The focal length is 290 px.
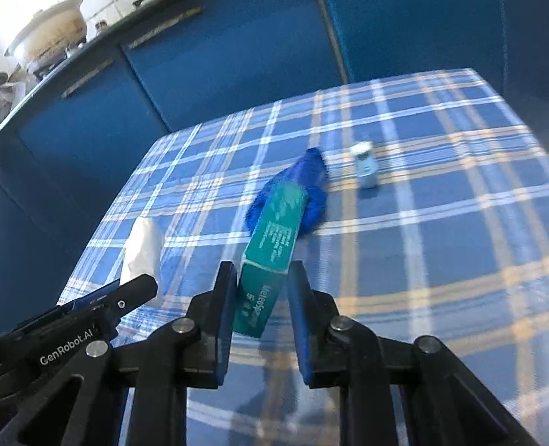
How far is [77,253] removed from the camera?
0.794 metres

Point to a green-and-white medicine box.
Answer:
(272,241)

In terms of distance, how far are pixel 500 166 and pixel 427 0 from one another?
0.451 meters

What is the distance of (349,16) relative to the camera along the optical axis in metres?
0.420

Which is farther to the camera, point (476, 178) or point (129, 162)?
point (129, 162)

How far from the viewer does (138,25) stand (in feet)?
1.288

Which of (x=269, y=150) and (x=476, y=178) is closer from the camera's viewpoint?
(x=476, y=178)

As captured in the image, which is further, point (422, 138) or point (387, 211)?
point (422, 138)

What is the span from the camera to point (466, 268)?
160 millimetres

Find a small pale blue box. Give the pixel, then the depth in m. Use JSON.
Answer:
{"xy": [366, 164], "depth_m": 0.245}

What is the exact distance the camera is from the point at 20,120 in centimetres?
46.0

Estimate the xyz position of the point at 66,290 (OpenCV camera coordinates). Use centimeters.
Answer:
(-27.4, 9.8, 30.4)

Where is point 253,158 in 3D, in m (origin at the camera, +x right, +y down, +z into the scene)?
(-0.025, -0.078, 0.340)

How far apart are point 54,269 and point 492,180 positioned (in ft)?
3.314

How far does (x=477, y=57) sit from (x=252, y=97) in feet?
1.814

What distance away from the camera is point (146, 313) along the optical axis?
237 millimetres

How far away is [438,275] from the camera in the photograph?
6.59 inches

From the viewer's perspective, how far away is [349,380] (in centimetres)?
5.9

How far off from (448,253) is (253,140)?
0.277 m
